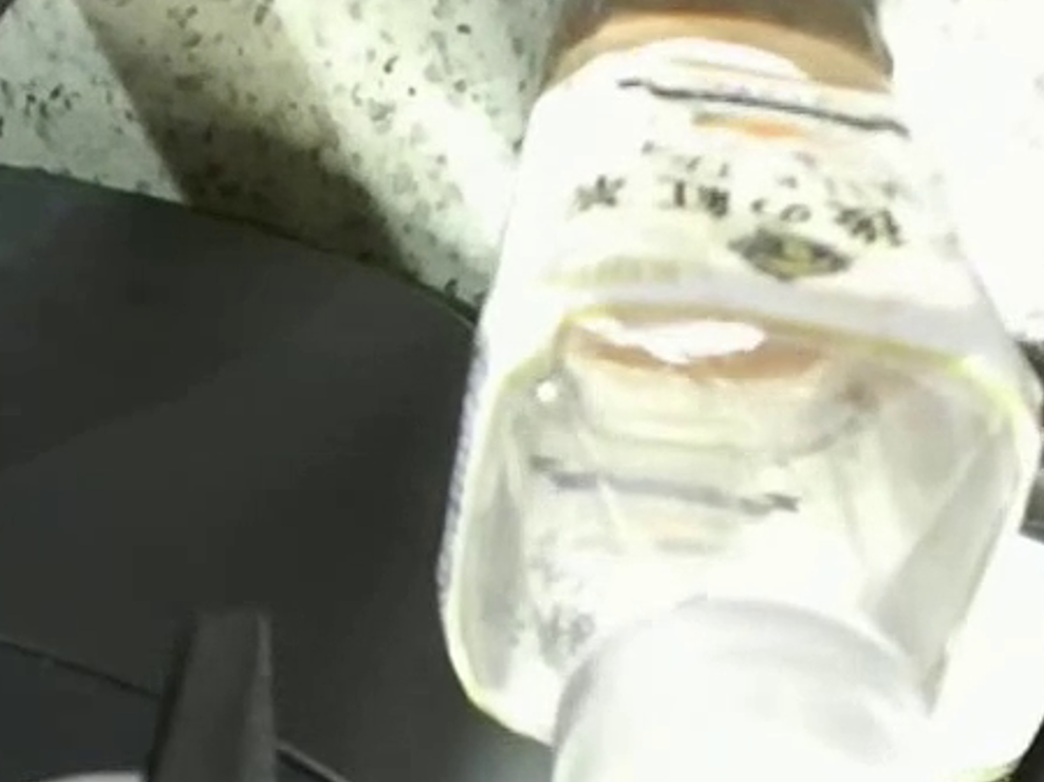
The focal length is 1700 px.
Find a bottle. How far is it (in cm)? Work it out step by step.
Location: (745, 465)
Opposite edges: (458, 458), (987, 560)
Span in pixels = √((987 - 458)² + (560 - 458)²) = 539 px
True span ≈ 5.4 cm
Depth = focal length × true span / span in pixels = 1700 × 5.4 / 539 = 17.0 cm
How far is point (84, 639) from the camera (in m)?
0.21
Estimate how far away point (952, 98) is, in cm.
31.3
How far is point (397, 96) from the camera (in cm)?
32.5
